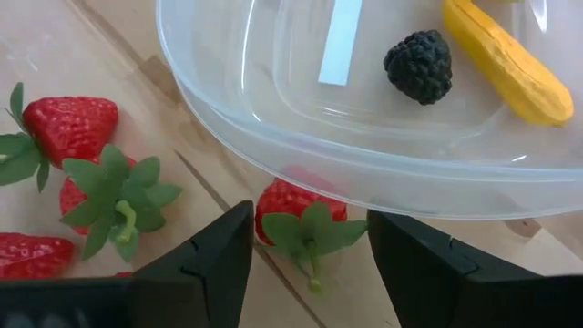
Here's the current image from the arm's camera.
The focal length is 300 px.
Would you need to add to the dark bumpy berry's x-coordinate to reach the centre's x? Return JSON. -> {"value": "no"}
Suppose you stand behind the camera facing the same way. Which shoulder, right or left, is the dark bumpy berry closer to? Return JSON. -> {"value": "right"}
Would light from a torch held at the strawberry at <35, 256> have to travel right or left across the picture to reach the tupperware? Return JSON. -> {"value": "right"}
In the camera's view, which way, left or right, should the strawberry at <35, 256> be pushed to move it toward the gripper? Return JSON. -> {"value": "right"}
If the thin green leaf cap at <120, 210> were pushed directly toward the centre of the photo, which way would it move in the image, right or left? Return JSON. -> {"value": "right"}
